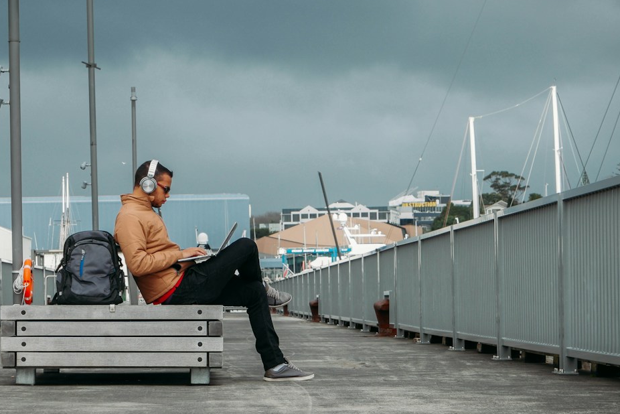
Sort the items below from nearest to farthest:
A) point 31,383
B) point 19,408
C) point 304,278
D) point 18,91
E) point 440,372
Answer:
point 19,408
point 31,383
point 440,372
point 18,91
point 304,278

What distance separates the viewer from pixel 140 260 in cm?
811

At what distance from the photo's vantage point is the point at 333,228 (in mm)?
75965

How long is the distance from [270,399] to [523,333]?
189 inches

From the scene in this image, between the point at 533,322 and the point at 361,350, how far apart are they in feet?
11.3

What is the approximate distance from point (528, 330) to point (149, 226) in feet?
15.3

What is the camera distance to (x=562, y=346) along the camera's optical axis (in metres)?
9.99

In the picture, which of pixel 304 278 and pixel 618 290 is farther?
pixel 304 278

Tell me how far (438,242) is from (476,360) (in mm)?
3871

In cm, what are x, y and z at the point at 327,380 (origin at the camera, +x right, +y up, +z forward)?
(14, -142, 889)

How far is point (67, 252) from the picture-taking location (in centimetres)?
850

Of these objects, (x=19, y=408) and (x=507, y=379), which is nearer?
(x=19, y=408)

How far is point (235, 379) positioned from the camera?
29.6 feet

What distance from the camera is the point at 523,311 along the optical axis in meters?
11.4

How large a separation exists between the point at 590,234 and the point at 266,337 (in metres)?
2.90

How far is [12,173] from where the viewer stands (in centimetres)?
1679

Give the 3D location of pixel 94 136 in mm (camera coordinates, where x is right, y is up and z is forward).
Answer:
(-5939, 1950, 29765)

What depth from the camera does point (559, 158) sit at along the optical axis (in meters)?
52.4

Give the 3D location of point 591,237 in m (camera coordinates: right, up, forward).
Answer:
(2.36, -0.26, 9.40)

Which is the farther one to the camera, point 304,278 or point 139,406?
point 304,278

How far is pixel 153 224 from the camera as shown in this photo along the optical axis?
825 centimetres

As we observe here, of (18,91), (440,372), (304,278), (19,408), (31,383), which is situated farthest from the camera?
(304,278)

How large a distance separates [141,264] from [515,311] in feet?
16.4
